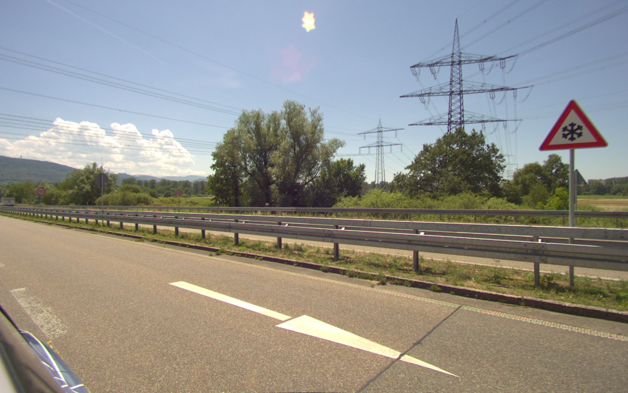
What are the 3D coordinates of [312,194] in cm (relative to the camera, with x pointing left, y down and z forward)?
(-44, -7, 4213)

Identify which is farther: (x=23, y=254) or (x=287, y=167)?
(x=287, y=167)

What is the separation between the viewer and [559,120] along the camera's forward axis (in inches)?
199

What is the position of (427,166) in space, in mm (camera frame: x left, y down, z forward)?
(-16218, -3887, 44610)

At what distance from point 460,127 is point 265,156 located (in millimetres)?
26193

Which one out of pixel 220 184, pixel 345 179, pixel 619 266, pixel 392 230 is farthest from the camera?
pixel 345 179

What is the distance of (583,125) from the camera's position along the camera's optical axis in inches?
193

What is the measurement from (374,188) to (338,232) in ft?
105

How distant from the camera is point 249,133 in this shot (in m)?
42.2

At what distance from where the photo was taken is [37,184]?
3103 cm

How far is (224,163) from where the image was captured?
48.9 m

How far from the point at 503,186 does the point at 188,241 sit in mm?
45188

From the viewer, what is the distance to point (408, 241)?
621cm

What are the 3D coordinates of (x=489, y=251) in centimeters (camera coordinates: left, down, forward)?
(-294, 89, 533)

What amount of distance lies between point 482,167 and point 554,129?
3983 centimetres

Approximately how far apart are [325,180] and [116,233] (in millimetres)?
35127

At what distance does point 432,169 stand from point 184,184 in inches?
1297

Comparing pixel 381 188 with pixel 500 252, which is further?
pixel 381 188

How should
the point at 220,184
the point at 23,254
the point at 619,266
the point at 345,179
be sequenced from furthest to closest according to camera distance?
the point at 345,179 > the point at 220,184 > the point at 23,254 > the point at 619,266

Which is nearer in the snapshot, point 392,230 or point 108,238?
point 392,230

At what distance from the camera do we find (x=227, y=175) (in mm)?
47692

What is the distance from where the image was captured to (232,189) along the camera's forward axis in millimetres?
49058

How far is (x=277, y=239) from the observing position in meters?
9.96
